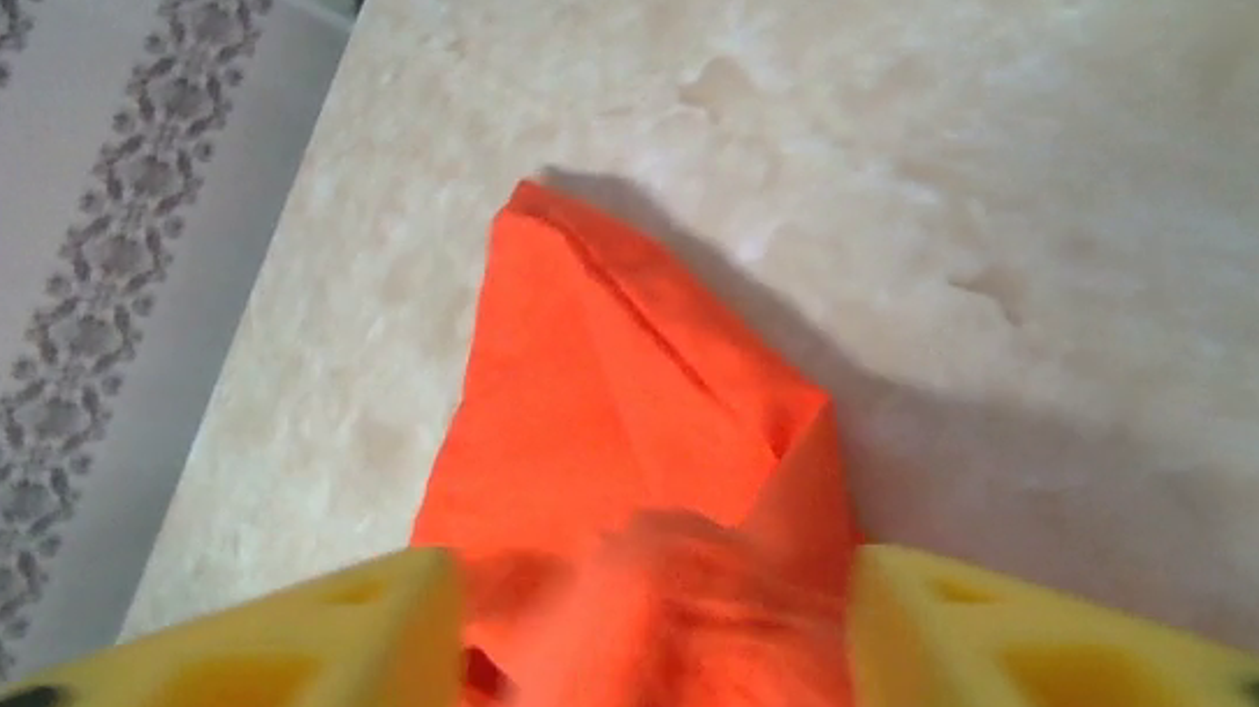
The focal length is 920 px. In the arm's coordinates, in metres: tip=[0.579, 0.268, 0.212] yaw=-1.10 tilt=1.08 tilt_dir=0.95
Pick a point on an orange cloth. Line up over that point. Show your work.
Orange cloth: pixel (638, 490)
Going straight down, the gripper lands at: (1165, 640)
Offset right in the picture ≈ -0.159 m
Offset up in the picture ≈ 0.056 m
Picture right, in the arm's axes = (cos(yaw), sin(yaw)) = (cos(-1.10), sin(-1.10)) = (0.454, -0.891)
Picture up, in the arm's axes = (-sin(yaw), cos(yaw)) = (0.891, 0.454)
Move = offset right × picture right + offset up × picture up = -0.159 × (0.454, -0.891) + 0.056 × (0.891, 0.454) = (-0.022, 0.167) m
Goal = tip + move = (0.579, 0.268) + (-0.022, 0.167) = (0.557, 0.435) m
Length of the move = √((-0.022)² + 0.167²) = 0.168 m
Lined up before the move (within 0.02 m)? 0.168 ≥ 0.02, so no
